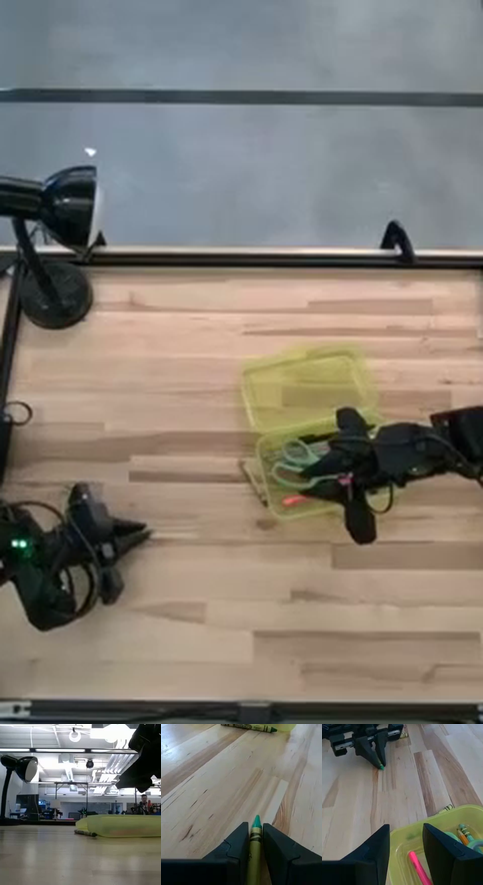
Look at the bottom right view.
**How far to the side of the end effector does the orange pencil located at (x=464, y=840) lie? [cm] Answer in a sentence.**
Laterally, the orange pencil located at (x=464, y=840) lies away from the gripper tips by 8.5 cm right.

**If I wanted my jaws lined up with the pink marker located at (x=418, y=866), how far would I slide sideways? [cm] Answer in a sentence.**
The off-center distance of the pink marker located at (x=418, y=866) from the gripper centerline is 2.3 cm right.

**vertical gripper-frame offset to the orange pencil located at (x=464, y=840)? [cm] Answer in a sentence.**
The up/down offset of the orange pencil located at (x=464, y=840) from the tool axis, in the tool frame, is 5.5 cm down.

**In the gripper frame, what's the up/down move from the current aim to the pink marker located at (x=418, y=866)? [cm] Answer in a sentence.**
The gripper's vertical error to the pink marker located at (x=418, y=866), expressed in its own frame, is 8.0 cm down.

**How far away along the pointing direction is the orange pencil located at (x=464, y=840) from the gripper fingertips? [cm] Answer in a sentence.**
To be level with the orange pencil located at (x=464, y=840), the gripper must still advance 6.5 cm.

